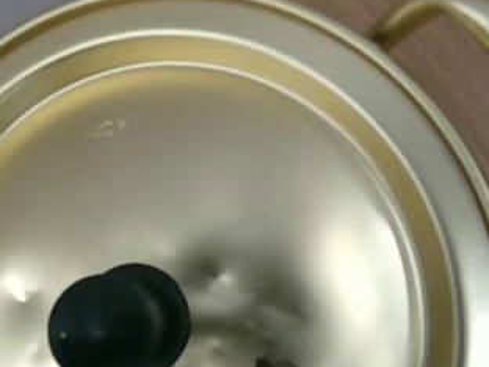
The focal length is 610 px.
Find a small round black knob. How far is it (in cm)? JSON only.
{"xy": [119, 325], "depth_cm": 12.9}
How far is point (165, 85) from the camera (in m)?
0.16
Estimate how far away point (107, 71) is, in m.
0.16
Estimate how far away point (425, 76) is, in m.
0.21
